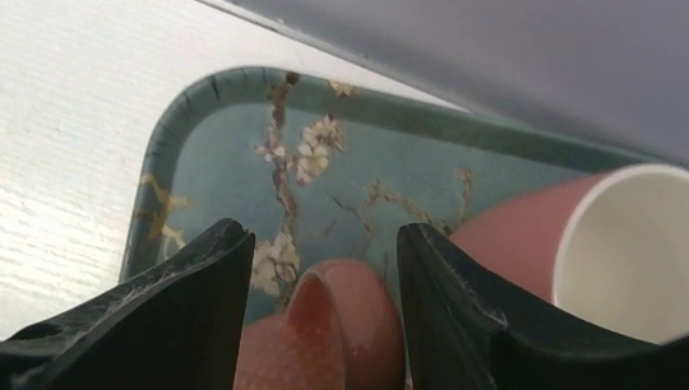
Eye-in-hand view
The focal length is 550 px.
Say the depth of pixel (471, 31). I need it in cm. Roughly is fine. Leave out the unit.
23

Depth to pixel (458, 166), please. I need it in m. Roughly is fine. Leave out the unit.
0.26

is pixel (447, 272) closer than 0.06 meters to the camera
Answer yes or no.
No

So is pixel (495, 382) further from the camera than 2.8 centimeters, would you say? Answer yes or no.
Yes

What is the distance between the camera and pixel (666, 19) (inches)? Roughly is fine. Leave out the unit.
8

